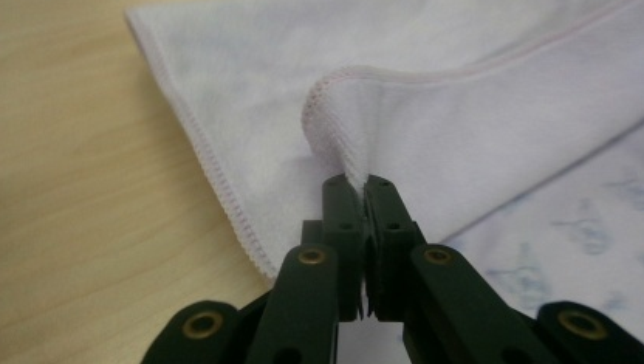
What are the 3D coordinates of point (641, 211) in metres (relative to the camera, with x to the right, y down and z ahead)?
(0.182, 0.017, 0.189)

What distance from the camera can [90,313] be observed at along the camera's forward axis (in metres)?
0.120

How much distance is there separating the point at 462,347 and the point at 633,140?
249mm

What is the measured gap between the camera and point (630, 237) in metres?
0.179

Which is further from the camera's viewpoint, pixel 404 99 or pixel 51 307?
pixel 404 99

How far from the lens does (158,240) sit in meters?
0.137

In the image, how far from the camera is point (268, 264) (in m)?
0.113

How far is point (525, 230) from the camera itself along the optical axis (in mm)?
168

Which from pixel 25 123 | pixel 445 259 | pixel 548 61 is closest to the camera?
pixel 445 259

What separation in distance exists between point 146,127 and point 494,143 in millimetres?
175

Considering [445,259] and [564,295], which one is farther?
[564,295]

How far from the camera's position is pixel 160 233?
0.455 feet

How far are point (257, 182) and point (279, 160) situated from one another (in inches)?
0.67

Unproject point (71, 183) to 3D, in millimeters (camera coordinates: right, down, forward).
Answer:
(-106, 1, 142)

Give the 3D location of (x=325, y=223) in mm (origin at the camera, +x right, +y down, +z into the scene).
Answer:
(1, 10, 82)

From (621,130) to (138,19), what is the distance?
282 millimetres

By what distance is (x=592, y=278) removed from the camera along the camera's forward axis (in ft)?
0.537

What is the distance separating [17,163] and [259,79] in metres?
0.111

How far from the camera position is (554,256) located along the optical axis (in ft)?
0.541

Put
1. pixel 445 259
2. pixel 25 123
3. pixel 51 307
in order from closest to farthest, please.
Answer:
pixel 445 259 → pixel 51 307 → pixel 25 123

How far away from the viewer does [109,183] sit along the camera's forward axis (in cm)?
14.5

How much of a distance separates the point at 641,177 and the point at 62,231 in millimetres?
305
